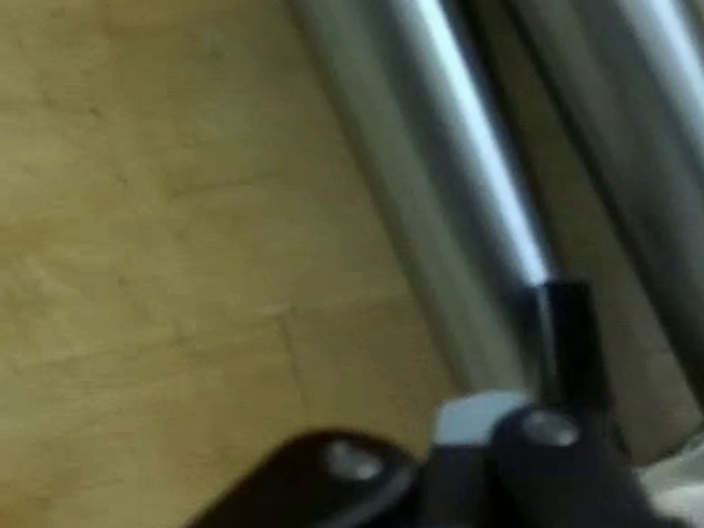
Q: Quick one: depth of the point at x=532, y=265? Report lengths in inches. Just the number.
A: 6.6
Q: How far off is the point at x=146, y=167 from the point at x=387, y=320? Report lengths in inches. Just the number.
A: 1.7
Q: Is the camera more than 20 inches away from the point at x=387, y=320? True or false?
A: false
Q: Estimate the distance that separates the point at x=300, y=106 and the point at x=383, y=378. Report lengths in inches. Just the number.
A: 1.8
